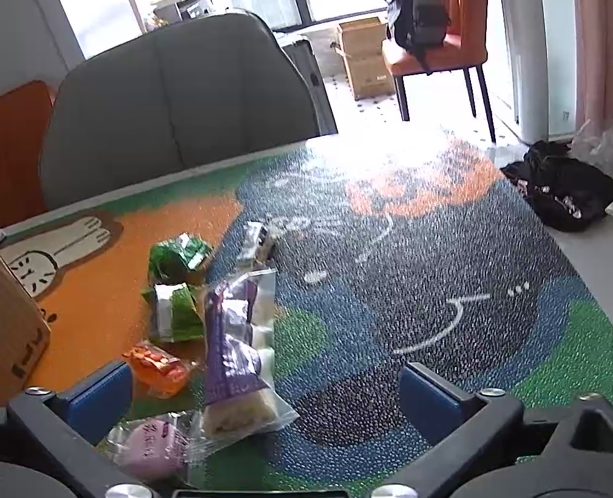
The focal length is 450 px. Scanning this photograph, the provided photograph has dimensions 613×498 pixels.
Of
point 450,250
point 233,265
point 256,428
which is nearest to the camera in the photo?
point 256,428

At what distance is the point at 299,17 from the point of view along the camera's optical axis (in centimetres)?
289.3

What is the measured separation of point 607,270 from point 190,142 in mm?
1242

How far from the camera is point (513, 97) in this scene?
1.74 m

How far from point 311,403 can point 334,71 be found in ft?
9.64

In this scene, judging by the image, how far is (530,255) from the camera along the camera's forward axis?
29.7cm

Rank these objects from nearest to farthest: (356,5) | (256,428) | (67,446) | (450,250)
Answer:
(67,446) → (256,428) → (450,250) → (356,5)

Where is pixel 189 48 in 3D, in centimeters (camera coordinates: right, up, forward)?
(-18.2, 32.3, 65.7)

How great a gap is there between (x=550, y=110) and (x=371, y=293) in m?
1.77

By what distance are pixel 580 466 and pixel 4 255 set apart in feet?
2.04

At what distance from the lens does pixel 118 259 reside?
0.42 meters

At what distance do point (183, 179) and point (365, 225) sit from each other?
257 mm

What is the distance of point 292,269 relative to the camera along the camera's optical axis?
34.7cm

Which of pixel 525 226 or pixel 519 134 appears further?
pixel 519 134

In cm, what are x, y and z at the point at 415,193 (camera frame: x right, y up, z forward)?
(9.6, 4.9, 38.8)

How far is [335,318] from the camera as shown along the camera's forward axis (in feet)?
0.97

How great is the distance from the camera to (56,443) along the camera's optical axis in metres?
0.06

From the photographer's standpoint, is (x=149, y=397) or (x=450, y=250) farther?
(x=450, y=250)

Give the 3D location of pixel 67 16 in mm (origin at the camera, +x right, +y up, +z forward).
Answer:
(-506, 512, 787)

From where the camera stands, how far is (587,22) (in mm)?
1263

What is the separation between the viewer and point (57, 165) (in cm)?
65.9

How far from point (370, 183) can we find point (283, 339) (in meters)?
0.19

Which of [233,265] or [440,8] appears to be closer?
[233,265]
